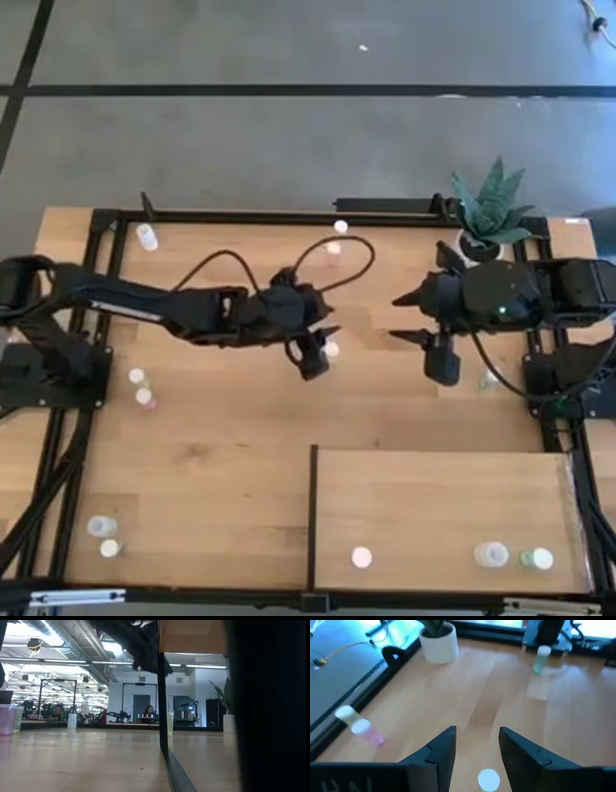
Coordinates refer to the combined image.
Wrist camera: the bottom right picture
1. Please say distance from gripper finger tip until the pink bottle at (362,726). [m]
approx. 0.230 m
